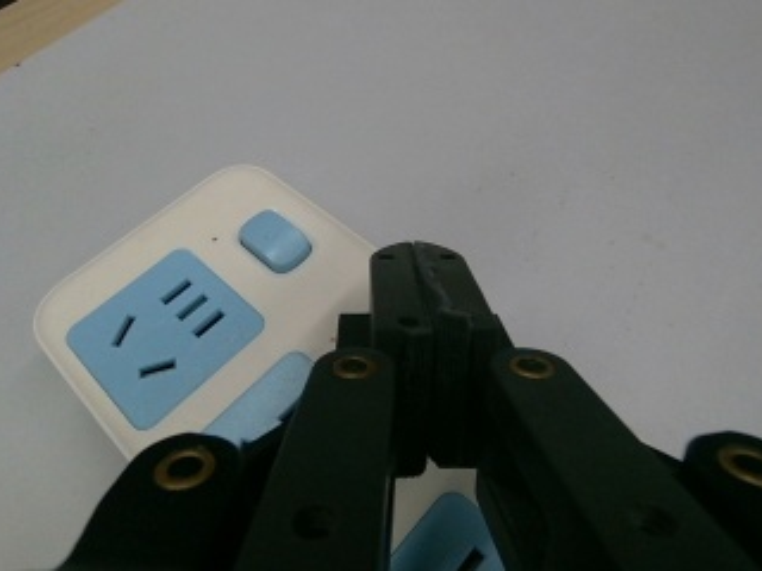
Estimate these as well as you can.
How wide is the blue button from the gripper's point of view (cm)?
1.2

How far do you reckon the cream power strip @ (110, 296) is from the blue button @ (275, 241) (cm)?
4.1

